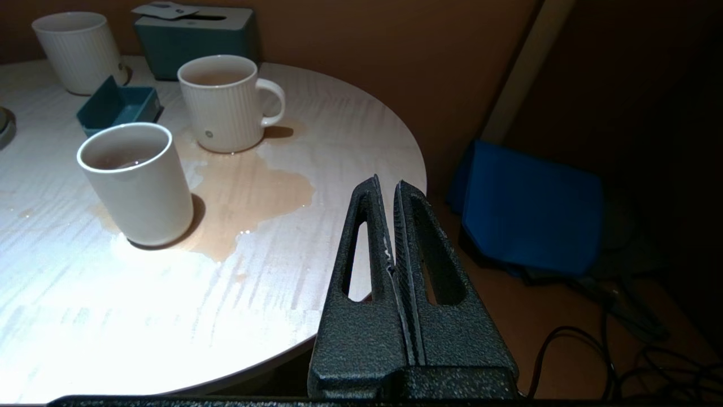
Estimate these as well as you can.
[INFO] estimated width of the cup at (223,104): 4 inches.
